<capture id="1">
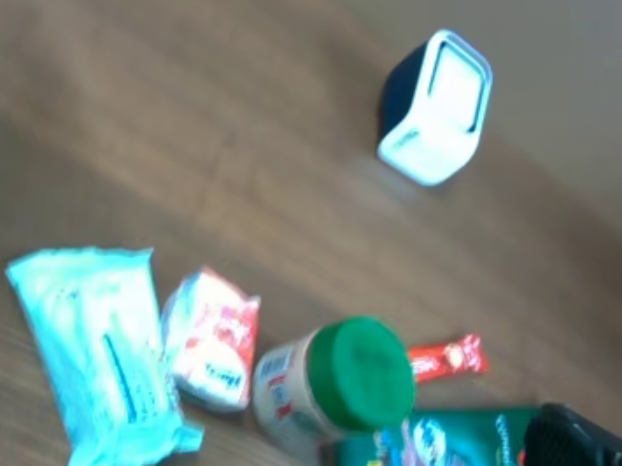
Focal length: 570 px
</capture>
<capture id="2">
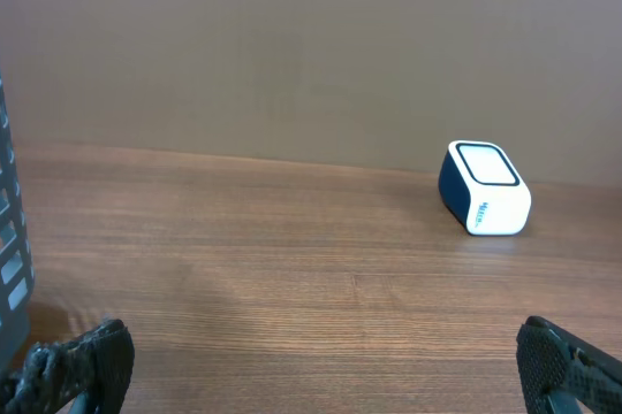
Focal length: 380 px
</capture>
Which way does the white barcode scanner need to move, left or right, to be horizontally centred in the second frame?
left
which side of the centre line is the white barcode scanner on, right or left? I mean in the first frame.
right
